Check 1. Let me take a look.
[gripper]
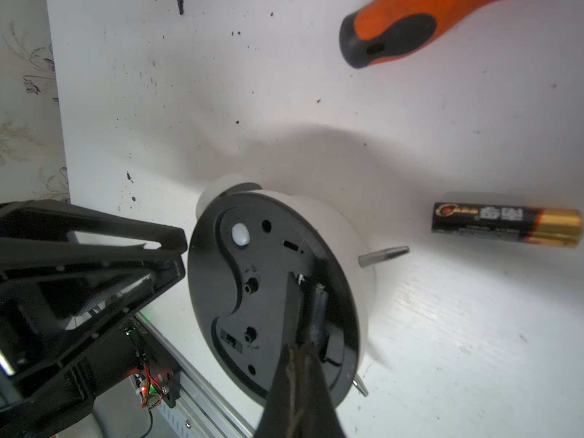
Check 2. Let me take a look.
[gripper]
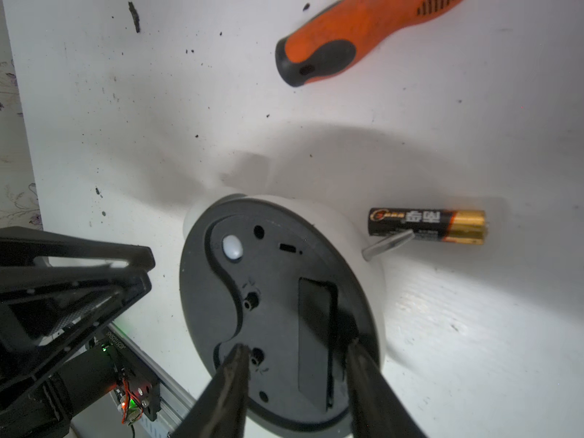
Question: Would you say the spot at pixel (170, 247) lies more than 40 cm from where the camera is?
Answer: Nope.

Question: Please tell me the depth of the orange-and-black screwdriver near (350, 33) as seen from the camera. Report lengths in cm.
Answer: 10.6

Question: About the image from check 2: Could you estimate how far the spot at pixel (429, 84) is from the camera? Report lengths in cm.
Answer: 11.2

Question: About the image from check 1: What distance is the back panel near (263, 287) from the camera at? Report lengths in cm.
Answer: 12.8

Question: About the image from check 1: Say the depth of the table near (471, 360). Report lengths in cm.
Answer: 12.7

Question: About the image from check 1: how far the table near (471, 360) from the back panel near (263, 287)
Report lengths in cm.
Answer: 11.4

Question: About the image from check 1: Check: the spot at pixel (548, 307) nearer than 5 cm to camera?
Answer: Nope.

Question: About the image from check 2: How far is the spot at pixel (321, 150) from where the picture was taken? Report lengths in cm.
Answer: 14.4

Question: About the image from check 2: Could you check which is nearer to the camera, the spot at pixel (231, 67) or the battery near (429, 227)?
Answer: battery near (429, 227)

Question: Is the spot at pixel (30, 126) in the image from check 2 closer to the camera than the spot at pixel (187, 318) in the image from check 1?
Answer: Nope.

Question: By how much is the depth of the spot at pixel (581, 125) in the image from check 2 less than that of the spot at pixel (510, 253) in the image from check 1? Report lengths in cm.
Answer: 2.1

